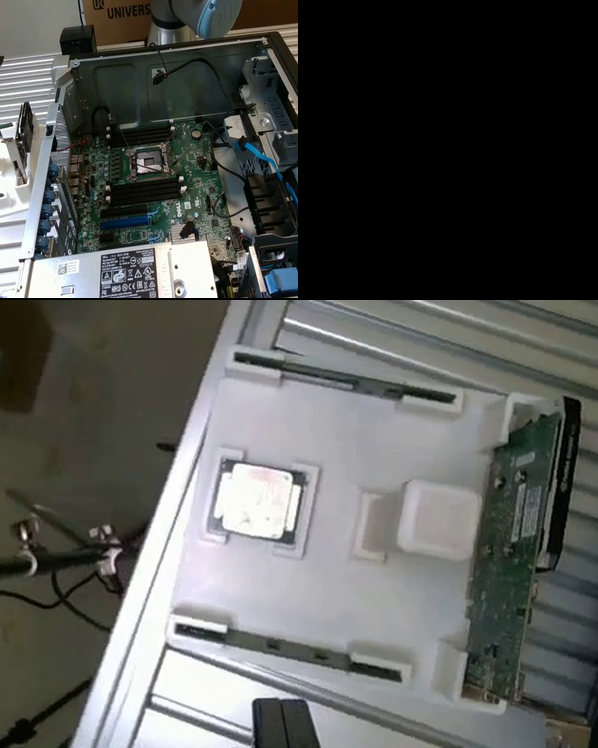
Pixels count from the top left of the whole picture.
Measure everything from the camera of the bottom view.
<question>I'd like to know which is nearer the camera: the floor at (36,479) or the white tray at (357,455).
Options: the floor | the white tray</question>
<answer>the white tray</answer>
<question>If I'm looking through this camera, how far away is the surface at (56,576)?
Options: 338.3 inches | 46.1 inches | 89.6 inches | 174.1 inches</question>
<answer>46.1 inches</answer>
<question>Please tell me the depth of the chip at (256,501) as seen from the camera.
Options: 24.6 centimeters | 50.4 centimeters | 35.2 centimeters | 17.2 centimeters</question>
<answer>35.2 centimeters</answer>
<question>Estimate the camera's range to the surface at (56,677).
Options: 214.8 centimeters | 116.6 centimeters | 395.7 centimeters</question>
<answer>116.6 centimeters</answer>
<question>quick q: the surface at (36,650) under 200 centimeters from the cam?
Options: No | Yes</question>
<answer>Yes</answer>
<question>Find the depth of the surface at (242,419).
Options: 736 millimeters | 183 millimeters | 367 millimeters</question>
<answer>367 millimeters</answer>
